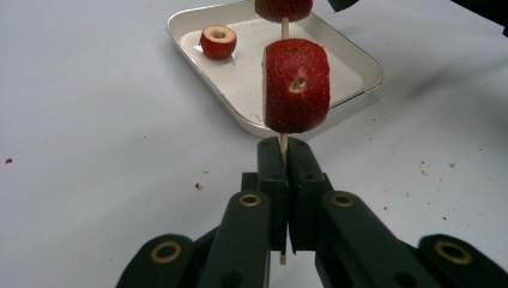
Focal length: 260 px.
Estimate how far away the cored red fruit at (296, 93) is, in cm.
7.2
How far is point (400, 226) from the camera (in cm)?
15.8
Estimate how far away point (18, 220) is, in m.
0.124
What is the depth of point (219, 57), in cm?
21.1
